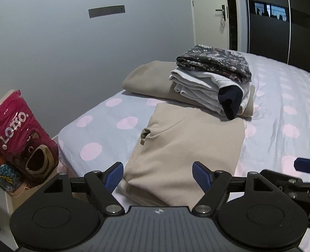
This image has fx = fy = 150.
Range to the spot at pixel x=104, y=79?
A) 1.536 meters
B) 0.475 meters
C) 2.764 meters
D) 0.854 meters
A
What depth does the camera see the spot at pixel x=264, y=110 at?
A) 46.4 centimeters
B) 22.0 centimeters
A
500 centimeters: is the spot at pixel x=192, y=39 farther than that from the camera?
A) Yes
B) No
B
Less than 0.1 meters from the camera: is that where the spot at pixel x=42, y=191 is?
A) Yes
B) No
A
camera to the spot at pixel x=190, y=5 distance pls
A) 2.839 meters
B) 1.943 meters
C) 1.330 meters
B
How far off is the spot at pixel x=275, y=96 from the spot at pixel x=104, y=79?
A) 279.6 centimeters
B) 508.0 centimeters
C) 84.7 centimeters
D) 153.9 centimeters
D
